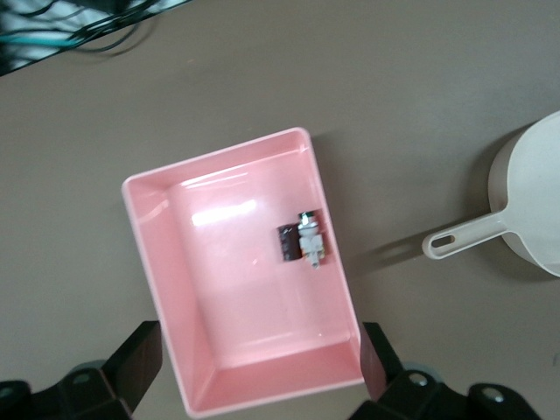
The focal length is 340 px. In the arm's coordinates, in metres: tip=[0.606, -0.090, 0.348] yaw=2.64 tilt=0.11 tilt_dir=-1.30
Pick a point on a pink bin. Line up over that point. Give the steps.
Pink bin: at (261, 330)
Where the gripper would land: (294, 253)
Gap right in the picture ≈ -0.054 m
Gap up in the picture ≈ -0.118 m
Picture right, in the arm's axes = (cos(yaw), sin(yaw)) = (cos(2.64), sin(2.64)) = (-0.877, 0.481)
Picture up, in the arm's axes = (-sin(yaw), cos(yaw)) = (-0.481, -0.877)
Move = gap right × picture right + gap up × picture up = -0.054 × (-0.877, 0.481) + (-0.118) × (-0.481, -0.877) = (0.104, 0.078) m
New position = tip + move = (0.606, -0.090) + (0.104, 0.078) = (0.710, -0.012) m
Distance to move = √(0.104² + 0.078²) = 0.130 m
Lined up before the move (within 0.02 m)? 0.130 ≥ 0.02, so no
